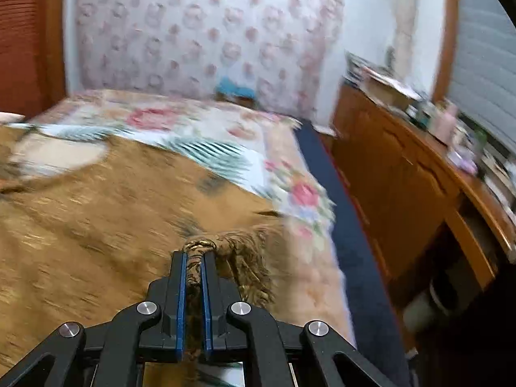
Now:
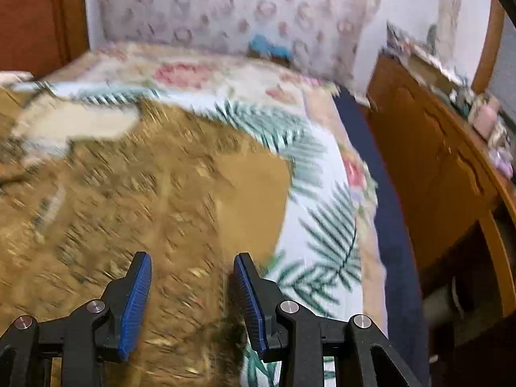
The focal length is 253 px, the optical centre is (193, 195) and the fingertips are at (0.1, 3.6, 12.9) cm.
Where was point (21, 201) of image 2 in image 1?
[22, 204]
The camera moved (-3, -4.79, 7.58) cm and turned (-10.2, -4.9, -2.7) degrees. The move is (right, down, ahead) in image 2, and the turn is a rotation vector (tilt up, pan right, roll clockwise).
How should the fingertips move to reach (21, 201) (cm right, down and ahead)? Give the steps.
Match in image 1: (22, 204)
Lens distortion: large, but it mostly cancels out here
With the camera's turn undone = (22, 204) rotated by (10.2, 4.9, 2.7) degrees = (51, 152)
Parallax in y = 152 − 201 = -49 px
Pixels from centre = 152 − 195 = -43 px
Depth = (focal length × move down − pixels from centre × move ahead) / parallax = (253 × (-4.79) − (-43) × 7.58) / (-49) = (-1211.87 − (-325.94)) / (-49) = -885.93 / (-49) = 18.1 cm
Right of the camera ≈ -14.9 cm
Down from the camera ≈ 0.5 cm
From the fingertips = (right, down, depth) − fingertips = (-14.9, 0.5, 18.1) − (0.1, 3.6, 12.9) = (-15.0, -3.1, 5.2) cm
Would the fingertips close on that exact spot? no
